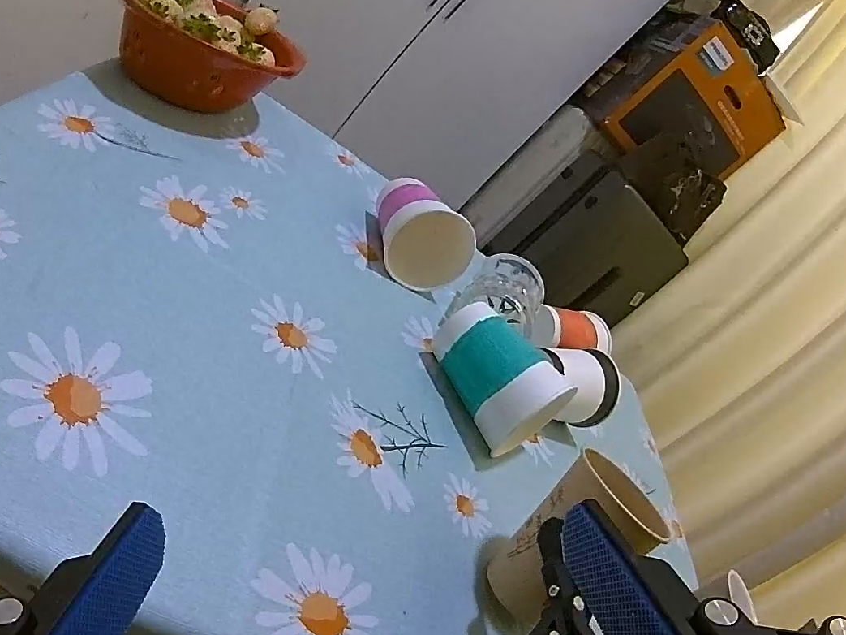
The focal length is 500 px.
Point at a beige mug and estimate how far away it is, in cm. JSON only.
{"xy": [596, 478], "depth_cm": 21.8}
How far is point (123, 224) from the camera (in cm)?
24.6
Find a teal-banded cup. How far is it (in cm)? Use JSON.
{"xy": [506, 383], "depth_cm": 31.1}
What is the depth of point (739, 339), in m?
0.990
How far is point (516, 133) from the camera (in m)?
1.495
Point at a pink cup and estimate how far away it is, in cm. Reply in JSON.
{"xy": [429, 244], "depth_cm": 38.3}
